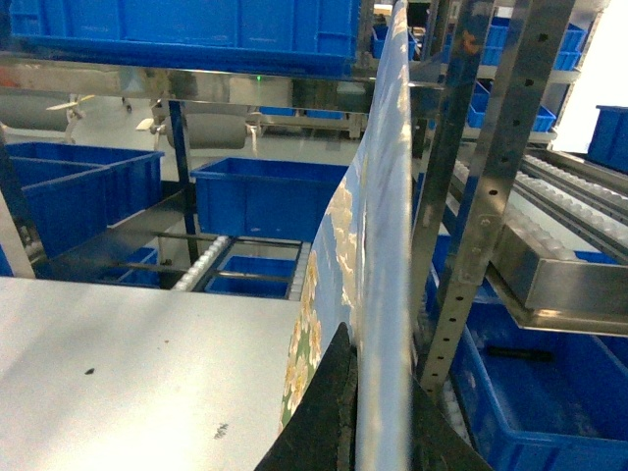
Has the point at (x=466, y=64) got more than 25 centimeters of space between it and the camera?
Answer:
Yes
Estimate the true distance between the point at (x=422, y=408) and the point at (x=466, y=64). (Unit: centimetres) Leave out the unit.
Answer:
46.7
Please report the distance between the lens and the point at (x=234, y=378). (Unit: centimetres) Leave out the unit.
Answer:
49.9
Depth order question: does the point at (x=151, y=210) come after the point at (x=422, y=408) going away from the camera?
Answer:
Yes
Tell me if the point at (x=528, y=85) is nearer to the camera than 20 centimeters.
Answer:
No
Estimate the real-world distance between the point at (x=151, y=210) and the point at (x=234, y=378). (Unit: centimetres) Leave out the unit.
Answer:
72.2
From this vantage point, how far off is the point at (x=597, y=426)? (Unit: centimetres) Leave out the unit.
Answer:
92.7
